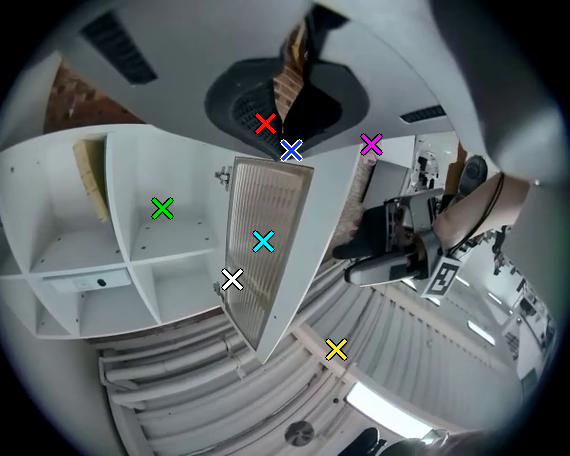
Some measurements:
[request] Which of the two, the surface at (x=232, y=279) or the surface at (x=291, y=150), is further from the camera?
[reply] surface at (x=232, y=279)
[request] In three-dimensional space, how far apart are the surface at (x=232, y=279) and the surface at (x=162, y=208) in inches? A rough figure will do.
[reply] 16
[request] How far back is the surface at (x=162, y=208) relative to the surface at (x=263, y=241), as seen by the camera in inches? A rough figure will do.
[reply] 7
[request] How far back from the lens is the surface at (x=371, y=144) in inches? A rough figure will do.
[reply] 35
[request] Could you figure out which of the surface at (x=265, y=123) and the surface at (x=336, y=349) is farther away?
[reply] surface at (x=336, y=349)
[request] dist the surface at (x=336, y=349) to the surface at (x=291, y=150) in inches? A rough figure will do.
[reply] 85
